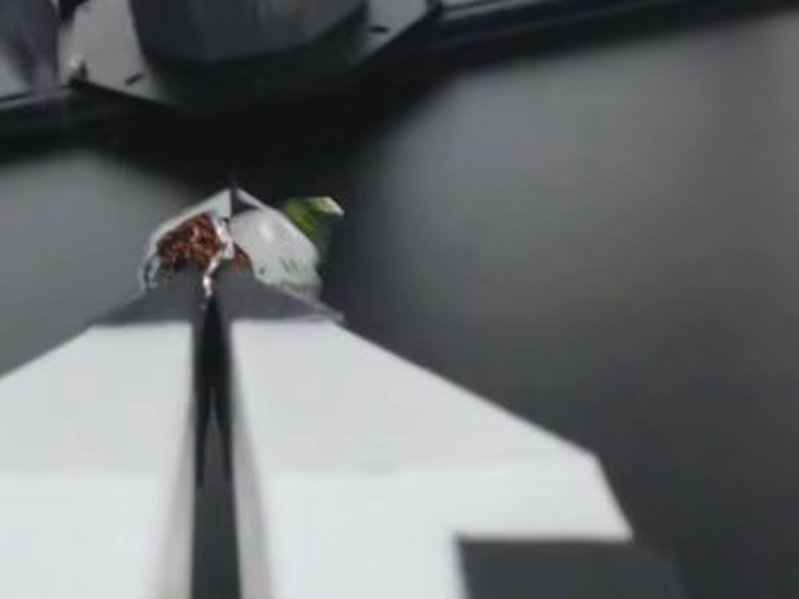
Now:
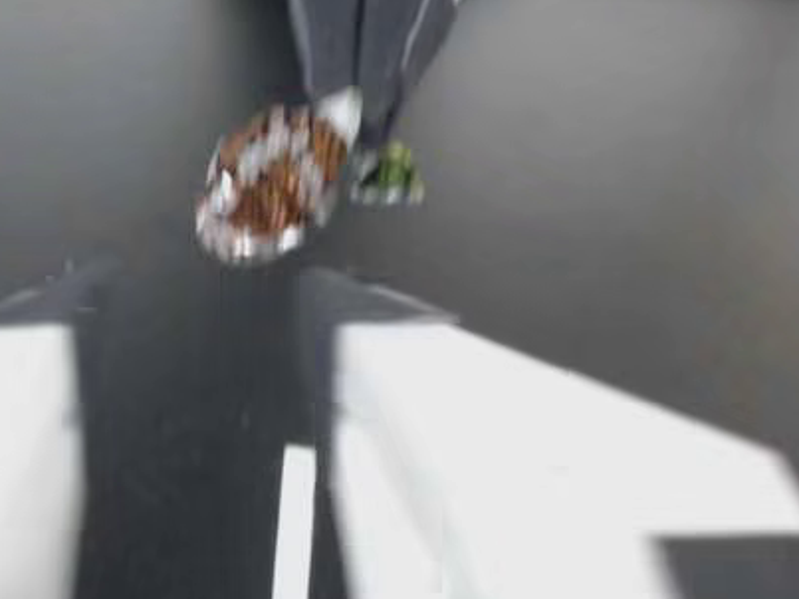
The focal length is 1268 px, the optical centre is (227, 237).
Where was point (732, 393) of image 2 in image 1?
[726, 427]
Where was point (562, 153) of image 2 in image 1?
[512, 255]
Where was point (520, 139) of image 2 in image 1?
[471, 255]
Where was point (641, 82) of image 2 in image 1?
[572, 165]
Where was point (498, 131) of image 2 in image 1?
[449, 254]
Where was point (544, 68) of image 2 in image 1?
[479, 182]
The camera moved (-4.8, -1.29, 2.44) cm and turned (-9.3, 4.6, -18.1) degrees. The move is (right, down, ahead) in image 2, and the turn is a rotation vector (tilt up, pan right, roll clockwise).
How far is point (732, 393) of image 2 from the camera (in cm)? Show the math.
In image 1: (726, 427)
Lens distortion: small
Corrected for the turn = (726, 427) rotated by (9.3, -4.6, 18.1) degrees = (557, 344)
Shift in x = 557 - 732 = -175 px
Pixels from centre = 557 - 227 = 330 px
Depth = (focal length × move right - pixels from centre × move ahead) / shift = (1268 × (-4.8) - 330 × 2.44) / (-175) = (-6086.4 - 805.2) / (-175) = -6891.6 / (-175) = 39.4 cm
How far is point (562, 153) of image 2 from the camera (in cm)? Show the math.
In image 1: (512, 255)
Lens distortion: small
Corrected for the turn = (512, 255) rotated by (9.3, -4.6, 18.1) degrees = (422, 124)
Shift in x = 422 - 562 = -140 px
Pixels from centre = 422 - 227 = 195 px
Depth = (focal length × move right - pixels from centre × move ahead) / shift = (1268 × (-4.8) - 195 × 2.44) / (-140) = (-6086.4 - 475.8) / (-140) = -6562.2 / (-140) = 46.9 cm
